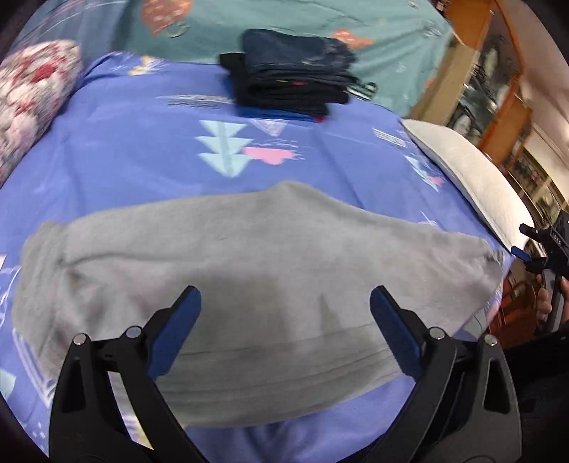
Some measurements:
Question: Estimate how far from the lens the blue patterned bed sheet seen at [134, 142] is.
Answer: About 26.8 centimetres from the camera.

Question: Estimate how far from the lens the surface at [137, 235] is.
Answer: About 13.7 centimetres from the camera.

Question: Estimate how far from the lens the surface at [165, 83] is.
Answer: About 37.6 centimetres from the camera.

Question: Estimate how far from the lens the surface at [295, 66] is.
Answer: About 33.5 centimetres from the camera.

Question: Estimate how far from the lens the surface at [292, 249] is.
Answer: About 22.0 centimetres from the camera.

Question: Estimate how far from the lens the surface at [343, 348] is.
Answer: About 14.8 centimetres from the camera.

